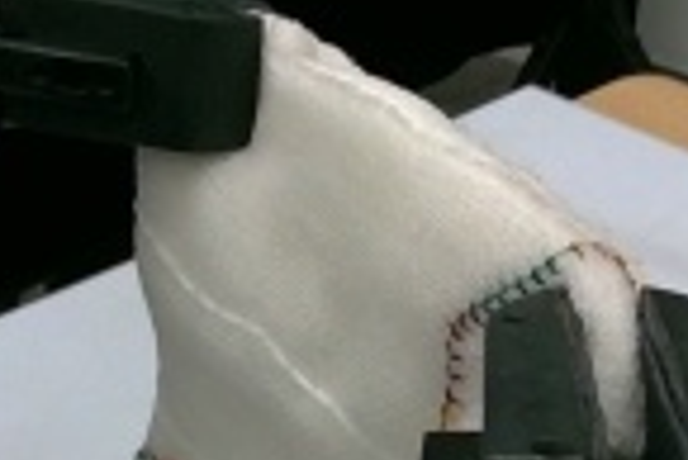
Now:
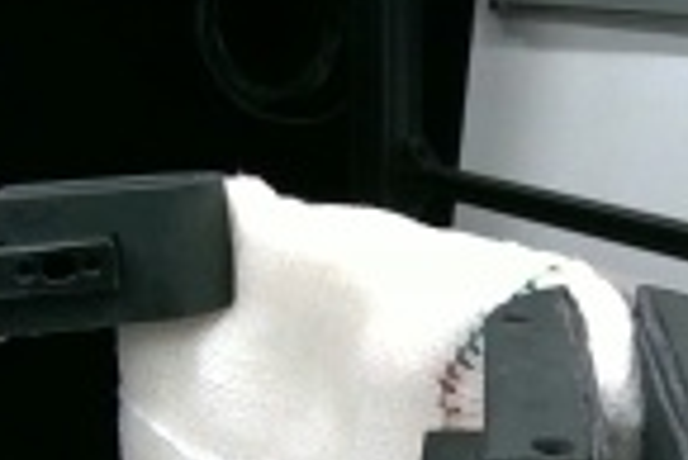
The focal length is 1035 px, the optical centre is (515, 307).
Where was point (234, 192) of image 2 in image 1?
moved
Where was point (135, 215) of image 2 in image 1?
moved
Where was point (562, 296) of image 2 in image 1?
moved
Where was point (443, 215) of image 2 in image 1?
out of view
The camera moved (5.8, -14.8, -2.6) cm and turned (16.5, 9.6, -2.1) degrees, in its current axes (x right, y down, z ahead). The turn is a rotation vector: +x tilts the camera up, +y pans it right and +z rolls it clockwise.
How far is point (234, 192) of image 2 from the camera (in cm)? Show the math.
In image 1: it moved, so can't triangulate
Depth: about 18.4 cm
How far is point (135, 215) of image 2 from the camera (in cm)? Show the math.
In image 1: it moved, so can't triangulate
Depth: about 17.3 cm
